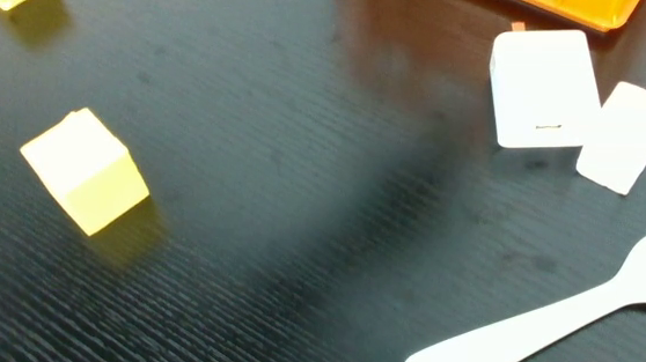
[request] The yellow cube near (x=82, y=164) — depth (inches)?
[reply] 12.5 in
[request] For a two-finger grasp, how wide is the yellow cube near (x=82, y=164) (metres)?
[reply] 0.038 m
